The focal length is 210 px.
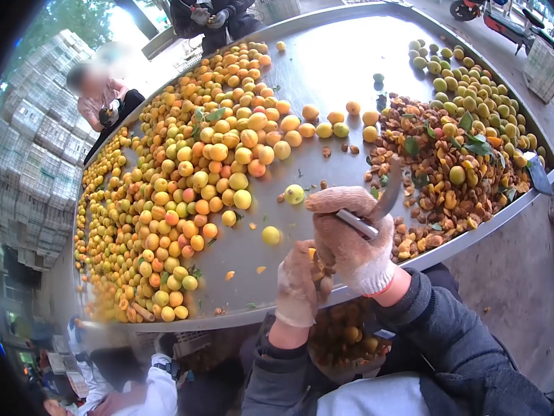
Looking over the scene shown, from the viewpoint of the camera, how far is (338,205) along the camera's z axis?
0.162m

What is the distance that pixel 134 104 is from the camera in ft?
3.365

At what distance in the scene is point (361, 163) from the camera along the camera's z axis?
44.6 cm

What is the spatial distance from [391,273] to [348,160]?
12.59 inches

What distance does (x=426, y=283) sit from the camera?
0.202 metres

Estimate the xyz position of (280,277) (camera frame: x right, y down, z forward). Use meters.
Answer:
(0.003, 0.095, 0.281)

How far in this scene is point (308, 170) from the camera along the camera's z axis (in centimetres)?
48.3

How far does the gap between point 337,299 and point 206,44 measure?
4.456ft

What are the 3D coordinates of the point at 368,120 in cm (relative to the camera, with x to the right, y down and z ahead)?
(22.2, -21.7, 45.8)

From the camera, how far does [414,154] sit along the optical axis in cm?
39.3

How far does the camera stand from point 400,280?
19.8cm

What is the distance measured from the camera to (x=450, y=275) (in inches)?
11.22

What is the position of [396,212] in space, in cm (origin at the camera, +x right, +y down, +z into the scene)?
(24.3, 1.0, 38.8)

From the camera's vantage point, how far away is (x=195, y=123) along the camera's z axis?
596mm
